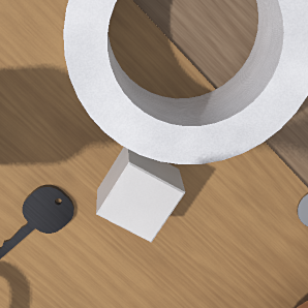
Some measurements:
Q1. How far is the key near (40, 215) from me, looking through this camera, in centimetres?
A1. 33.5 centimetres

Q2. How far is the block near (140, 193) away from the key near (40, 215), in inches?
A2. 2.6 inches

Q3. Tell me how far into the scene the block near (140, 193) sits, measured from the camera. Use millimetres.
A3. 302 millimetres

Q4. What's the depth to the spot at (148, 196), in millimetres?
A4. 303 millimetres

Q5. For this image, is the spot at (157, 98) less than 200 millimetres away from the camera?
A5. nope

